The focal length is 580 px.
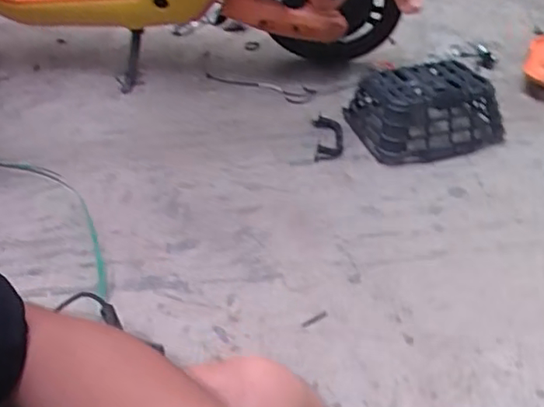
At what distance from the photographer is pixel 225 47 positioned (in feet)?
5.207

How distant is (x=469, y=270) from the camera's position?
101.9 cm

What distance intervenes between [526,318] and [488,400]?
0.170m

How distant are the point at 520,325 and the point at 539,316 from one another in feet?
0.126

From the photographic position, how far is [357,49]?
1478 mm

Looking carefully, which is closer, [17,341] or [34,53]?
[17,341]

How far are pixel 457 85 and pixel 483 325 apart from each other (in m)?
0.568

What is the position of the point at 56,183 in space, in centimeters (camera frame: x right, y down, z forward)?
(-43.9, -4.0, 117.6)

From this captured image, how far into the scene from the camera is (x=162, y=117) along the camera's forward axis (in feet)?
4.357

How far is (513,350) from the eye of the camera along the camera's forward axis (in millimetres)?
898

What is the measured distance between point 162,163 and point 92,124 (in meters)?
0.260

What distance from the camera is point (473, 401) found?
84.2 cm

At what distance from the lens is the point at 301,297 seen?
982 mm

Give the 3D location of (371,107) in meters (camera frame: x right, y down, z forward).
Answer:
(0.219, -0.211, 1.268)

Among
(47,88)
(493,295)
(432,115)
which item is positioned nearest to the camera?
(493,295)

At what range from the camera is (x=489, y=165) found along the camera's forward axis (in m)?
1.192

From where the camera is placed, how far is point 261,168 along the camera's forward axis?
1216 mm

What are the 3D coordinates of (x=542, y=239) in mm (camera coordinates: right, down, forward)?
(490, 66, 1048)

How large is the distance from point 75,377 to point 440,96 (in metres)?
1.054

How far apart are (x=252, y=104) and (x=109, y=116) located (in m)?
0.339

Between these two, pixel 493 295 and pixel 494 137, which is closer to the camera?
pixel 493 295

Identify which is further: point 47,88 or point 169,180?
point 47,88

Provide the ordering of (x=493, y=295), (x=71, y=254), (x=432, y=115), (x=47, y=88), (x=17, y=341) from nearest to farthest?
(x=17, y=341) < (x=493, y=295) < (x=71, y=254) < (x=432, y=115) < (x=47, y=88)
